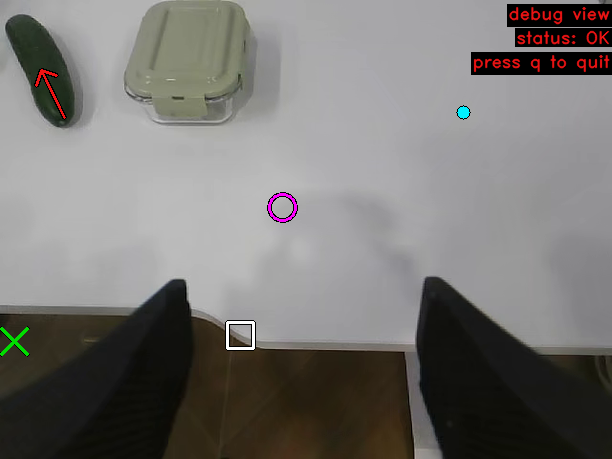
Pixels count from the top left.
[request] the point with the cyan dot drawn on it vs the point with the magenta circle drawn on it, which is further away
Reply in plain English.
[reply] The farther one is the point with the cyan dot drawn on it.
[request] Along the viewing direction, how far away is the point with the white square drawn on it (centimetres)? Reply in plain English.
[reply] Close to 34.7 cm.
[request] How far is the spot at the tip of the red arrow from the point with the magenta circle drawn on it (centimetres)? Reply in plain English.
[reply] About 27.5 cm, straight-line.
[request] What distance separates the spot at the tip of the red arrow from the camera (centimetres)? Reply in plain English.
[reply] Maybe 45.8 cm.
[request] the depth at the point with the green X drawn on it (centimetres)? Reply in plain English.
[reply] Roughly 103.2 cm from the viewpoint.
